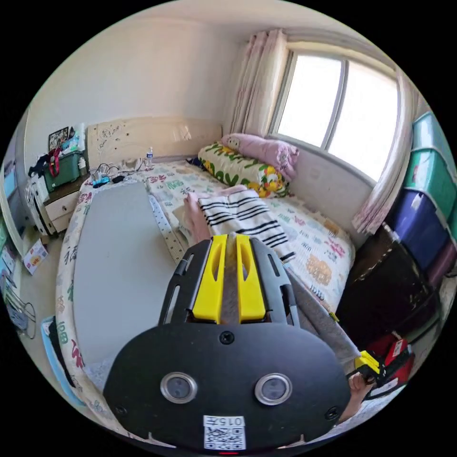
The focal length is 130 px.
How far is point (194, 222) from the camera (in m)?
0.478
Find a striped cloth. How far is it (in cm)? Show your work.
Position in the image: (243, 213)
Endpoints: (198, 199), (284, 232)
Span in the image = √((284 - 198)² + (232 - 199)²) = 92 px
Actual span ≈ 36.3 cm
Distance from the camera = focal length · actual span / span in the image = 130 · 36.3 / 92 = 51.3 cm
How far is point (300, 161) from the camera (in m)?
1.243
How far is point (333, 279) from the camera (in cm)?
58.2
